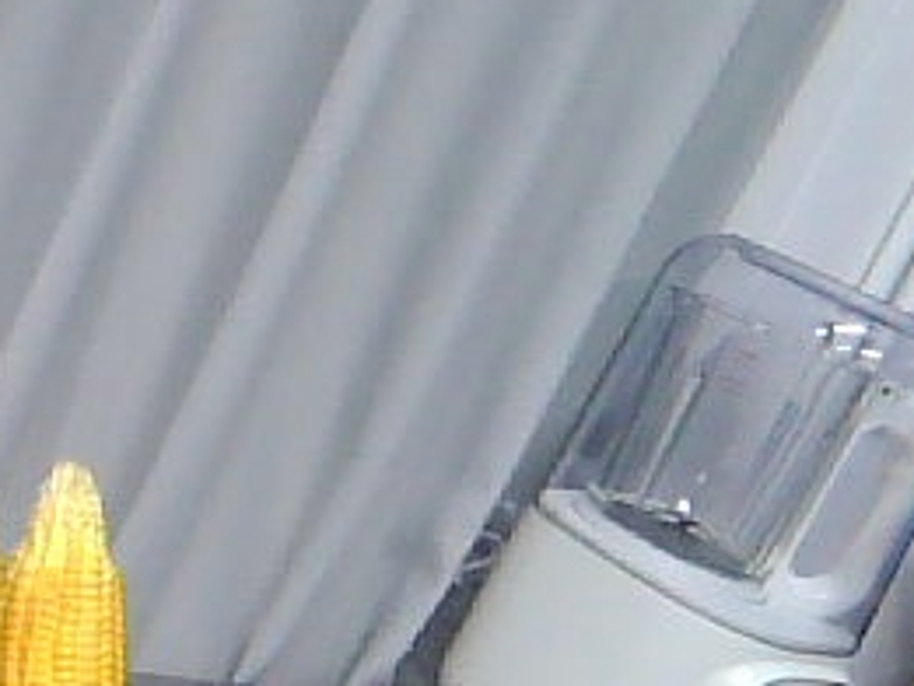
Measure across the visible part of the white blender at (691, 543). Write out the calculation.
True size: about 21.4 cm
Edges: (554, 466), (859, 638)
Size in pixels = sqrt((859 - 554)^2 + (638 - 466)^2) = 350 px
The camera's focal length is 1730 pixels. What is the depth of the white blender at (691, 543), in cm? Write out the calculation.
Distance = focal length * true size / size in pixels = 1730 * 21.4 / 350 = 105.8 cm
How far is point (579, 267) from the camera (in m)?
1.04
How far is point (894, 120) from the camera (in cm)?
114.9
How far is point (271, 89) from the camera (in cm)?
86.9
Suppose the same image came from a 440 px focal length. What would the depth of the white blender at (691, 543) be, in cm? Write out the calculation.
Distance = focal length * true size / size in pixels = 440 * 21.4 / 350 = 26.9 cm
